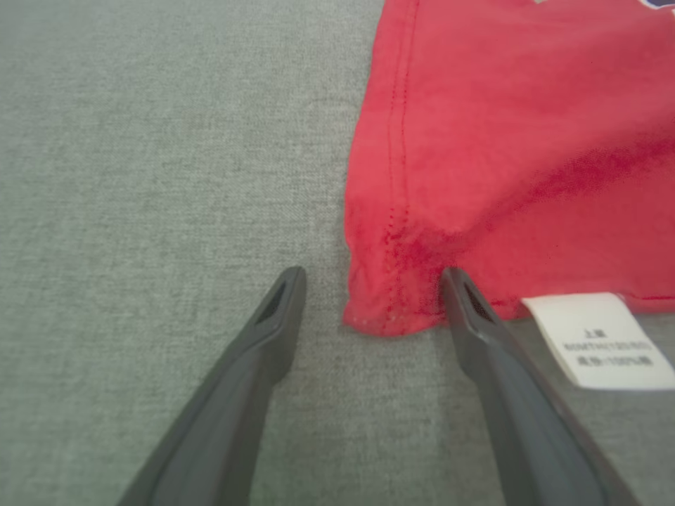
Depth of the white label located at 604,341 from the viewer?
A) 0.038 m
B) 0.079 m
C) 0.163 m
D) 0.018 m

B) 0.079 m

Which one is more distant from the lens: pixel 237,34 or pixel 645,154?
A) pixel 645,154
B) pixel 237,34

B) pixel 237,34

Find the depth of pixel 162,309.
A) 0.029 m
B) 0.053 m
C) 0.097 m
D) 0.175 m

C) 0.097 m

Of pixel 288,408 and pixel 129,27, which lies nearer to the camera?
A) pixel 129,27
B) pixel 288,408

B) pixel 288,408

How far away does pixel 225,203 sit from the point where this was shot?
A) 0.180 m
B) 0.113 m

B) 0.113 m

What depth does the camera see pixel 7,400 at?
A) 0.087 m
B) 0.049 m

A) 0.087 m

